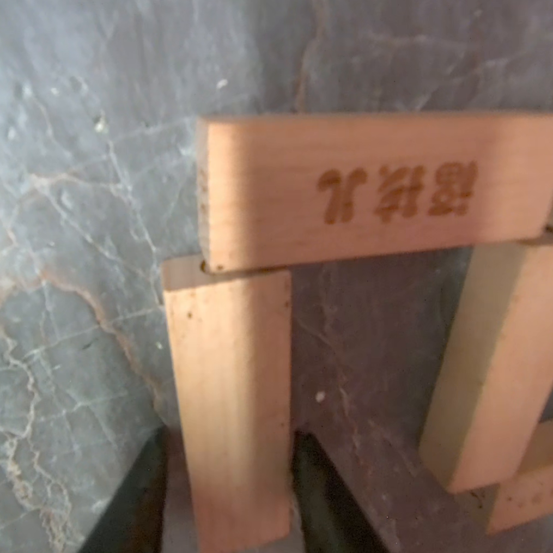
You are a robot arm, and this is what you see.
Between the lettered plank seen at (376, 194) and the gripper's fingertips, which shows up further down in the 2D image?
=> the gripper's fingertips
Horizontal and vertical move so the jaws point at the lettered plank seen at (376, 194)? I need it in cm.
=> right: 2.8cm, up: 6.5cm
